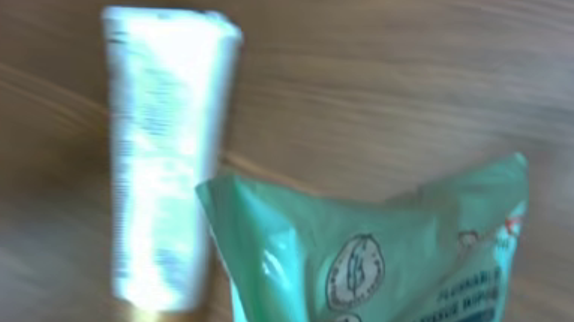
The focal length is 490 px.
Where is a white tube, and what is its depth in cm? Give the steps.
Location: (174, 47)
Edges: (172, 9), (172, 310)
Apparent size = 310 - 9 = 301 px
Actual size ≈ 19.5 cm
Distance from the camera = focal length × actual size / apparent size = 490 × 19.5 / 301 = 31.7 cm
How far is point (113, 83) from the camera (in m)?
0.372
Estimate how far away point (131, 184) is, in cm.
31.1
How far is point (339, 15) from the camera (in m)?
0.288
